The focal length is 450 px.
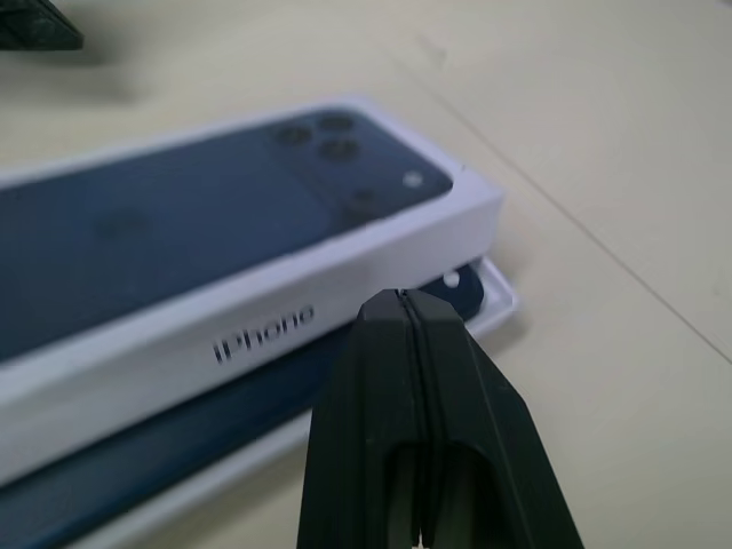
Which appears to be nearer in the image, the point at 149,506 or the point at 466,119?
the point at 149,506

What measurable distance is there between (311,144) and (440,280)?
69mm

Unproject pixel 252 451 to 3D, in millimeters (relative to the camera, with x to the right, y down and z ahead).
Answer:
(-28, 47, 118)

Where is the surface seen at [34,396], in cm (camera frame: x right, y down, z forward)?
(-6.9, 2.6, 9.4)

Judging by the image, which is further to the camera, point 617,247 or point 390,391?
point 617,247

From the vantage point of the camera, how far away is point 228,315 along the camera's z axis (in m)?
0.108

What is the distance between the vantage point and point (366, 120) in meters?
0.183

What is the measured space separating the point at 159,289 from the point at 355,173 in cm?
7.6

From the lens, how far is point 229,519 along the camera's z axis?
0.393 ft

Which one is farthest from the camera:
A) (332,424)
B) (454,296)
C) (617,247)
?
(617,247)

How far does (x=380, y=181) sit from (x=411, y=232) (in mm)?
27

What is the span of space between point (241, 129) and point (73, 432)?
0.115m

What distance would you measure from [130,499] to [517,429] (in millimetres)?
92

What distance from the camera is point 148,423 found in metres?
0.112

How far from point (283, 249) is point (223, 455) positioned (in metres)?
0.056

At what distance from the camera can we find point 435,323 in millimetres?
75

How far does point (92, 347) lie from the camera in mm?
99

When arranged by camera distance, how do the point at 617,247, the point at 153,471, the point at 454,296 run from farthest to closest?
1. the point at 617,247
2. the point at 454,296
3. the point at 153,471

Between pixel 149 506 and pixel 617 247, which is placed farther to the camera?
pixel 617 247

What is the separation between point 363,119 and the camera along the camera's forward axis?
0.184 m

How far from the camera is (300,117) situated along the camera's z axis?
182 mm

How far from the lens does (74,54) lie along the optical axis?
0.756 feet

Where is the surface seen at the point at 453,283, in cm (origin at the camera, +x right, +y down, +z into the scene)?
(3.2, 0.3, 15.5)
